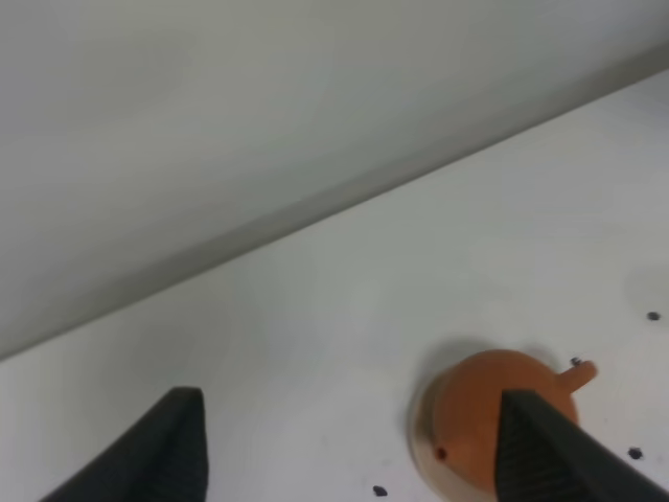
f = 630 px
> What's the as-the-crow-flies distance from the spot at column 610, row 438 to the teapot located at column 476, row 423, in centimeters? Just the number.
12.8
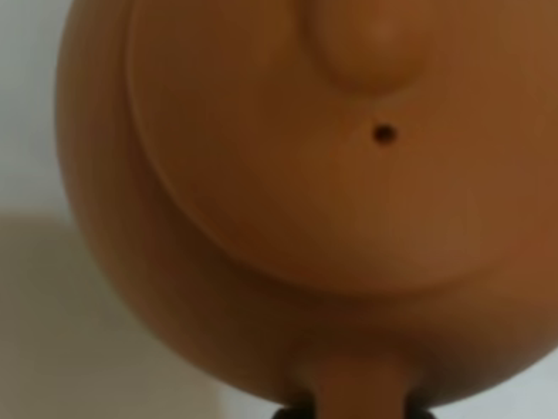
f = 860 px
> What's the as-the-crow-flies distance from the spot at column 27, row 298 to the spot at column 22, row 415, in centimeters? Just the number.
3.0
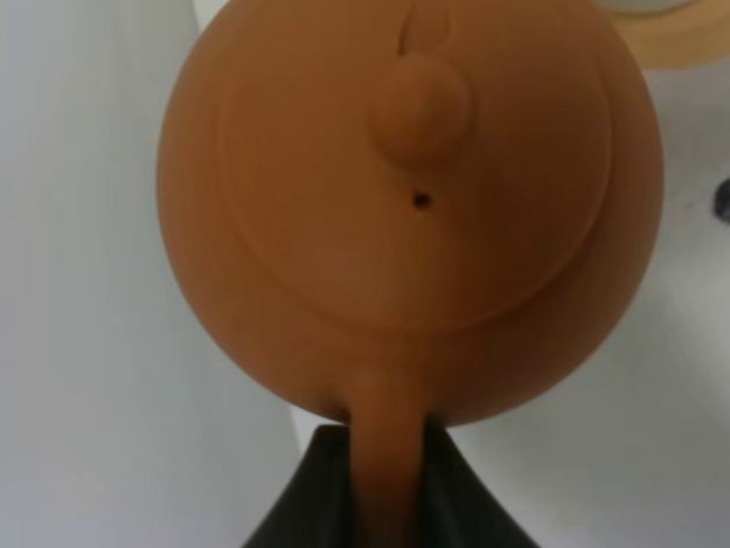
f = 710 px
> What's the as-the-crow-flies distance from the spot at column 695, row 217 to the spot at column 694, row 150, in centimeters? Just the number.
1.6
